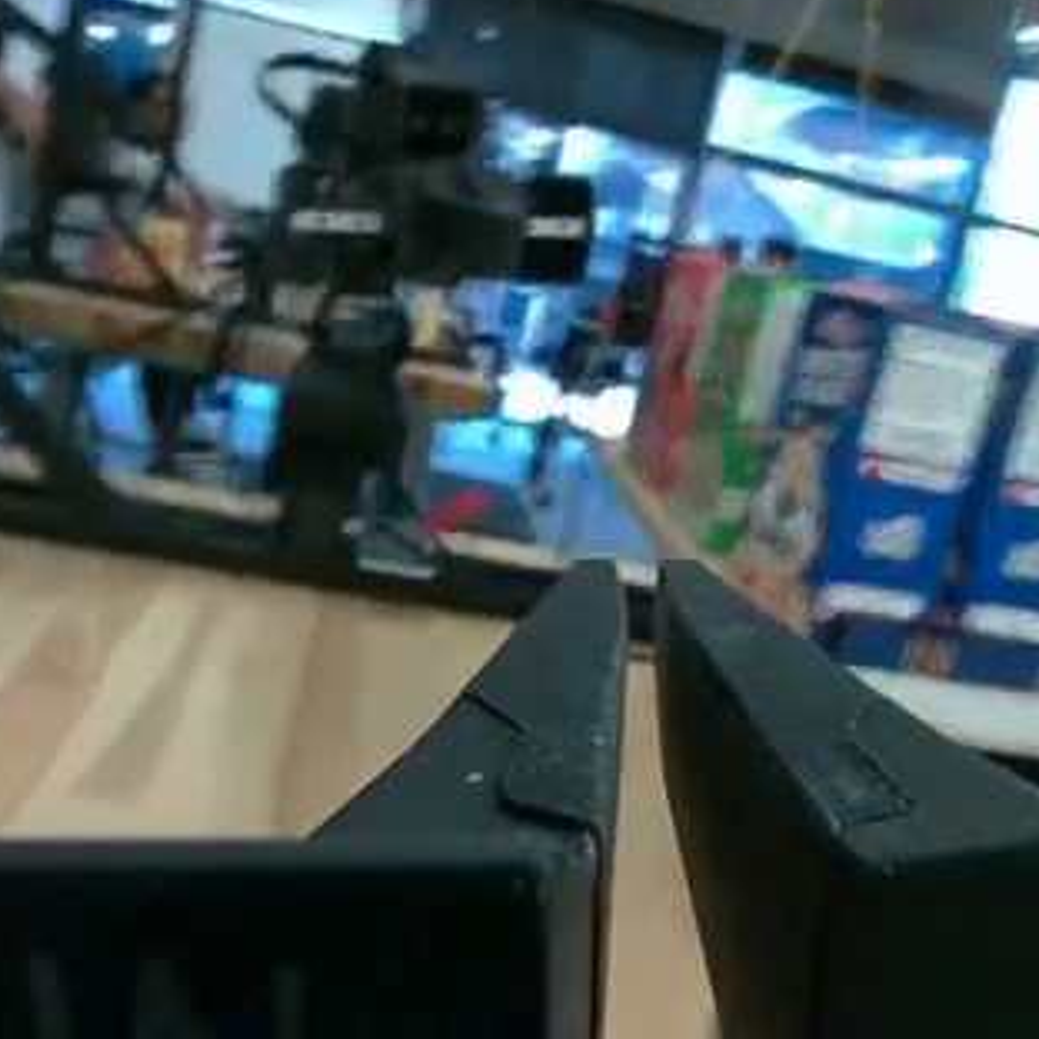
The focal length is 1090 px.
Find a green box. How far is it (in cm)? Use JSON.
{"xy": [750, 324], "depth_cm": 47.5}
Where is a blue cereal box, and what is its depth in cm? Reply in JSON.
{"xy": [890, 367], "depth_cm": 34.2}
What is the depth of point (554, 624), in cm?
8.8
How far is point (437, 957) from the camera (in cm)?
3.6
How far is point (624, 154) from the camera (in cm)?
464.0
